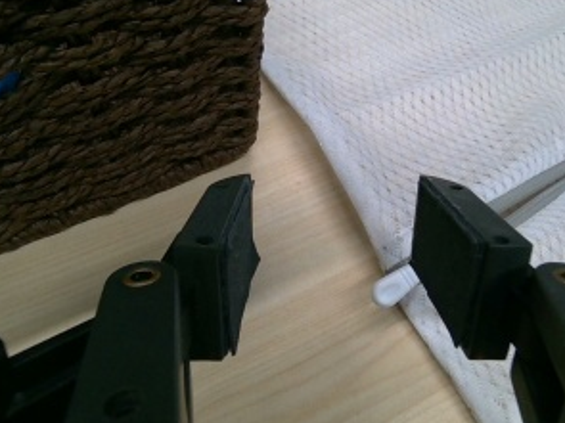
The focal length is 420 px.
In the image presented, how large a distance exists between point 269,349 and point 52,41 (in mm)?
114

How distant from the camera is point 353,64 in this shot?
0.716 feet

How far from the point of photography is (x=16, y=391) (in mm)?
66

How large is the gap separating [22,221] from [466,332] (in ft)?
0.47

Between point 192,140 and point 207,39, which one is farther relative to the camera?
point 192,140

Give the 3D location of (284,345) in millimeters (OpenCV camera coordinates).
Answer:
(1, 49, 152)

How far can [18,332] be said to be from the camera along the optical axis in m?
0.14

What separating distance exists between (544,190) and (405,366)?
0.11 meters

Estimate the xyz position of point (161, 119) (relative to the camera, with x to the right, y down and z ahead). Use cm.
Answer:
(-4.0, -3.1, 14.2)

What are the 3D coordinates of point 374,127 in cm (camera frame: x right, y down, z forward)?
(4.4, -4.0, 19.7)

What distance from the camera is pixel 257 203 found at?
0.581 ft

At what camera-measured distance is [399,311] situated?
0.16m

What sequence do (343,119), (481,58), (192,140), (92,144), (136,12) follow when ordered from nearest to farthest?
(136,12) → (92,144) → (192,140) → (343,119) → (481,58)

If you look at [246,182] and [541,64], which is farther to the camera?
[541,64]

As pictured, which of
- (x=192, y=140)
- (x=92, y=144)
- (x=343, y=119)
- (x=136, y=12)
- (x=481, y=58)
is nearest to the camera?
(x=136, y=12)

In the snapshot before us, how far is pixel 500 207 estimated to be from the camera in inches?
7.30

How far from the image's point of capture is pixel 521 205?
0.19 meters

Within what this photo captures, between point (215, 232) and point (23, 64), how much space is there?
0.06 meters

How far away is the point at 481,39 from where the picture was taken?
0.792 feet

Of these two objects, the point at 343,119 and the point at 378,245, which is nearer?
the point at 378,245

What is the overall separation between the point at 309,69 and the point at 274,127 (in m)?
0.04

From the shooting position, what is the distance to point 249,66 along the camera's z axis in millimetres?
140

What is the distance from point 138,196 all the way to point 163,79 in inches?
2.25
